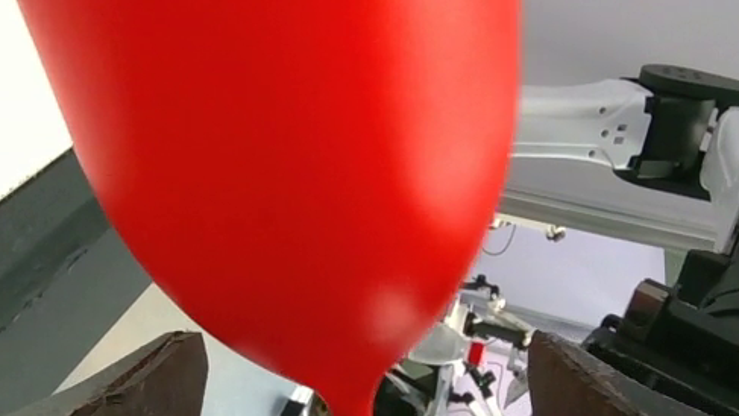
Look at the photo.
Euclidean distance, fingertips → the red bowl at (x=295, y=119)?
About 7.1 cm.
